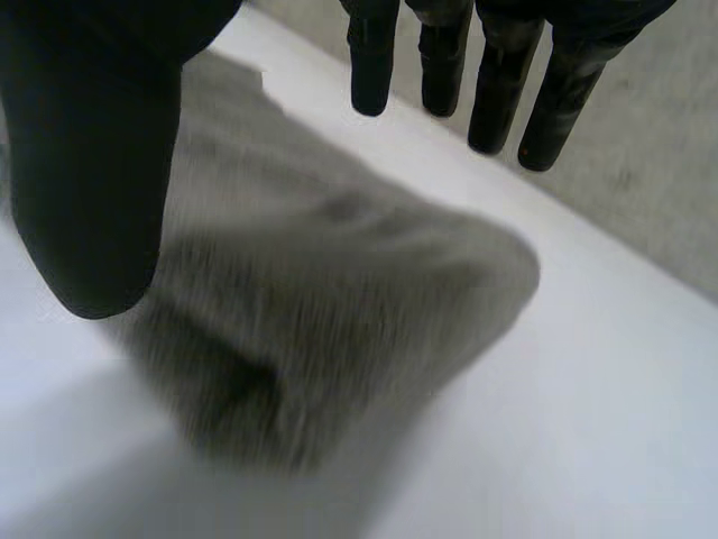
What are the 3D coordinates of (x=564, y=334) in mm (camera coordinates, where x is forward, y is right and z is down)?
(410, 195, 64)

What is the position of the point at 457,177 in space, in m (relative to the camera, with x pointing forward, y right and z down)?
(0.578, 0.134, -0.115)

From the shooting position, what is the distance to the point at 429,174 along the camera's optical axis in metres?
0.556

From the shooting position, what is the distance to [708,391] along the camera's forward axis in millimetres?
413

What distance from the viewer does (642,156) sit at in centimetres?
57.7

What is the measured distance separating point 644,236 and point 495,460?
45.4 cm

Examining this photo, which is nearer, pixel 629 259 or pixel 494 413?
pixel 494 413

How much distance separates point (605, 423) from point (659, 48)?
0.474m

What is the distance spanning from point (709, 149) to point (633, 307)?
234 mm

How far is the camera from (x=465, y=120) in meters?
0.695

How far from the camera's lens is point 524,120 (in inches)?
25.48

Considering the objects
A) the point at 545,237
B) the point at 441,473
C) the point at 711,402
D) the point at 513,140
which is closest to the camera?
the point at 441,473

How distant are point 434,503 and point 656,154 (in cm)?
53.9

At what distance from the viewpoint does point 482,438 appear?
309 millimetres

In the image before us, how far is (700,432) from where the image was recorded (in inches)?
14.70

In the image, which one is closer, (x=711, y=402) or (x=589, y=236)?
(x=711, y=402)

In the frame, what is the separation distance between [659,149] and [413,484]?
543 millimetres

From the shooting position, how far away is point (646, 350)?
0.431m

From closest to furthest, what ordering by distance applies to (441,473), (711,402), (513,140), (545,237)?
(441,473), (711,402), (545,237), (513,140)

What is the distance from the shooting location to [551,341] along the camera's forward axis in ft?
1.304

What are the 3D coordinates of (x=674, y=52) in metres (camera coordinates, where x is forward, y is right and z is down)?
(0.535, 0.391, -0.261)

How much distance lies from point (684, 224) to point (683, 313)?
132 millimetres
